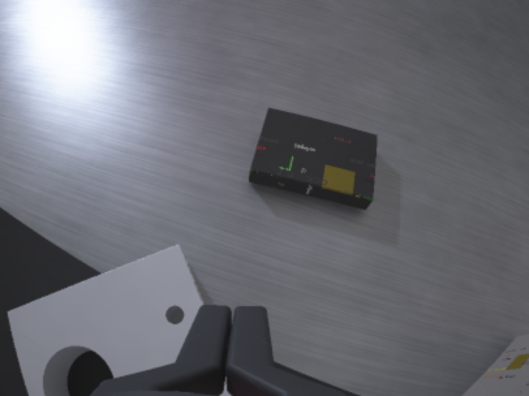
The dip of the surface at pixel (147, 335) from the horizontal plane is 0°.
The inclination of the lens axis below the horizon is 62°.
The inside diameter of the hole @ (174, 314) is 0.9 cm.
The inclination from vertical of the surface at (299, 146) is 90°.
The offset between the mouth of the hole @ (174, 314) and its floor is 1.1 cm.
